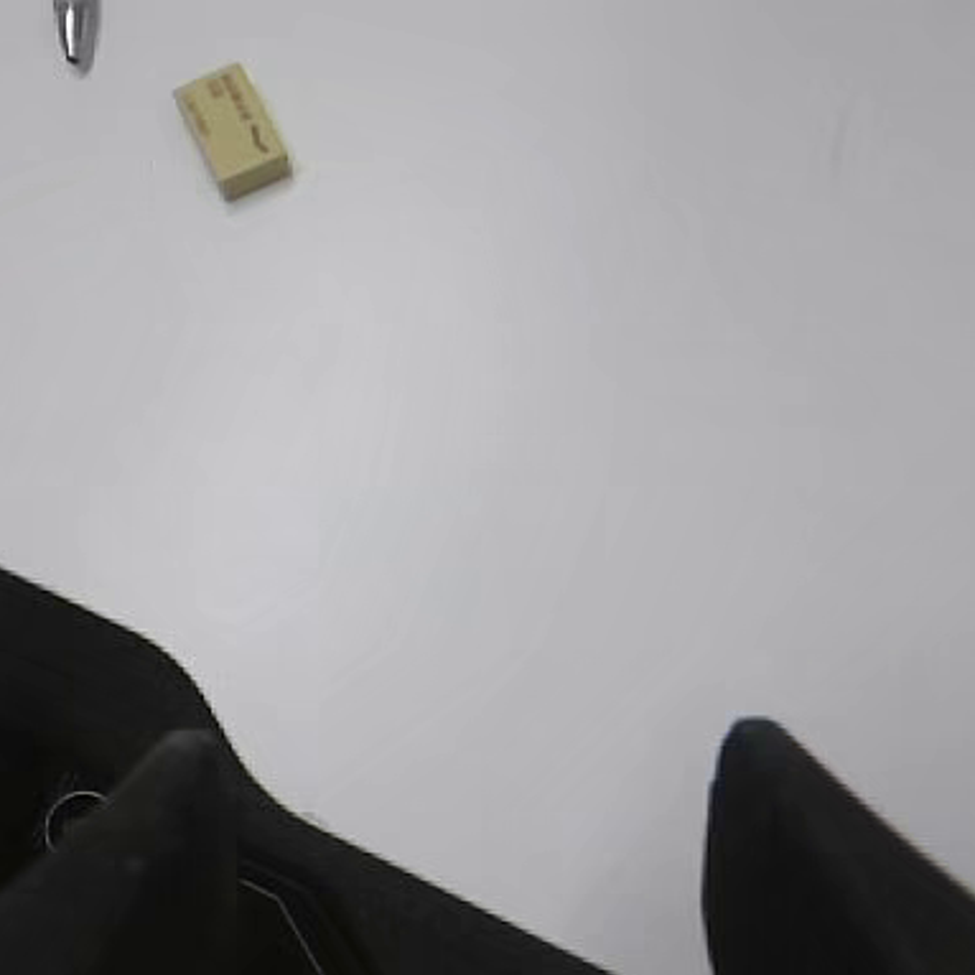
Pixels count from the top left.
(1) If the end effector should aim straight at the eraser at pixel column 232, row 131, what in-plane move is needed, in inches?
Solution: Left: 2.4 inches / up: 1.5 inches.
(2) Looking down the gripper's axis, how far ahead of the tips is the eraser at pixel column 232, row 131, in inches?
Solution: 10.5 inches.
